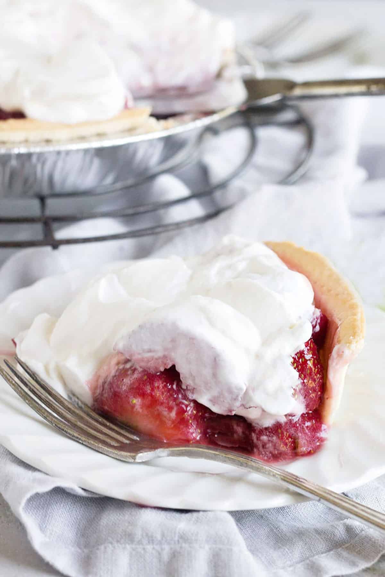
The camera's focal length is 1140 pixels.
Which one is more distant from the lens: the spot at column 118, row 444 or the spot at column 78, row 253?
the spot at column 78, row 253
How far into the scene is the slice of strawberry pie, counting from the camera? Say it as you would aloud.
three hundred fifty millimetres
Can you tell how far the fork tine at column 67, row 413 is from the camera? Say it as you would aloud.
three hundred sixty-two millimetres
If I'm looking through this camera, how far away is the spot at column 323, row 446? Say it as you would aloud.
three hundred fifty-nine millimetres
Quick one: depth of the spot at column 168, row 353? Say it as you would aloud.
three hundred fifty-nine millimetres
